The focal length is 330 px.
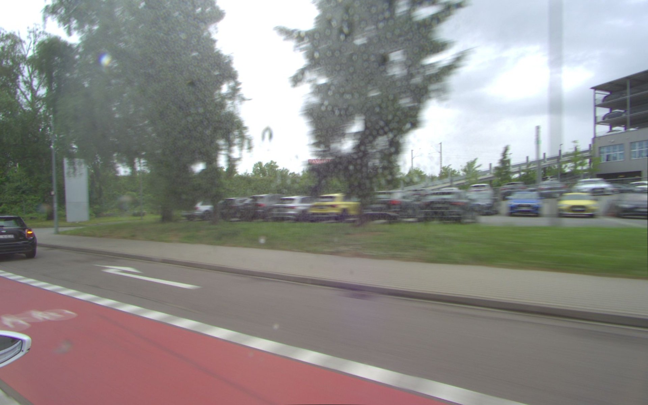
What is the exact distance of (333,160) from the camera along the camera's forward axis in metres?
10.6

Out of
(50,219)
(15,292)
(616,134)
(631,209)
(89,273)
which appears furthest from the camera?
(616,134)

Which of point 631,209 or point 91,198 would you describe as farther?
point 91,198

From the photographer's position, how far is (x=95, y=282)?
7.02 m

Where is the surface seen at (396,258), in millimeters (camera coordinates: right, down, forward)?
(1847, 1212, 8464)

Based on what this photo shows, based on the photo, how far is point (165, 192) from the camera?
15039mm

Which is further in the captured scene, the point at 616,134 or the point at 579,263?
the point at 616,134

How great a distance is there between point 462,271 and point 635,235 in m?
4.58

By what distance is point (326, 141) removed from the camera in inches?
393

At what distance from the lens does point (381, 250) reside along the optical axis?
898 centimetres

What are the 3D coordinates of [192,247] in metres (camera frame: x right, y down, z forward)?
(-4.64, 1.33, 11.68)

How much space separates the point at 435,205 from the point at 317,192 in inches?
199

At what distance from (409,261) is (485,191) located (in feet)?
72.8

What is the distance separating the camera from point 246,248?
11088 mm

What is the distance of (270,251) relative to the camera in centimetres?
1026

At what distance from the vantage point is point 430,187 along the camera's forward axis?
5862 centimetres

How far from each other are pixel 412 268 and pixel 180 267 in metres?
6.02

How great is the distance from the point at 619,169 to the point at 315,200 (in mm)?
76065

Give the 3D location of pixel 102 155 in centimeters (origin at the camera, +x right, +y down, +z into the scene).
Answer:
(-1149, -266, 1717)

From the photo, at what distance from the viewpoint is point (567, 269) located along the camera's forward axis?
6.63 metres

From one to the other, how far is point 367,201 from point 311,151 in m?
2.81

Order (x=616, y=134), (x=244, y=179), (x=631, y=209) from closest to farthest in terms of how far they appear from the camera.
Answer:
(x=631, y=209) → (x=244, y=179) → (x=616, y=134)
